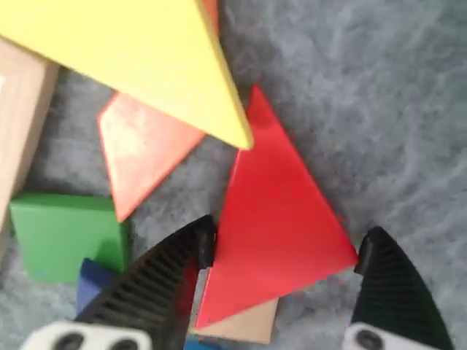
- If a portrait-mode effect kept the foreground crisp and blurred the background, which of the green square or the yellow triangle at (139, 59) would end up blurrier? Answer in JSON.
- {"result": "the green square"}
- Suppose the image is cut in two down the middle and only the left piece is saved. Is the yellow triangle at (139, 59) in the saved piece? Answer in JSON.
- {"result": "yes"}
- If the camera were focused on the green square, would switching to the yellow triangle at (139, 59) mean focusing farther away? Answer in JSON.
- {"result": "no"}
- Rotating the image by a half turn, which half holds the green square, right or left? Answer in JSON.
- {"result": "right"}
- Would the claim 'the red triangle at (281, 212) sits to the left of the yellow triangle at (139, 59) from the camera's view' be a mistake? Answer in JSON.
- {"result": "yes"}
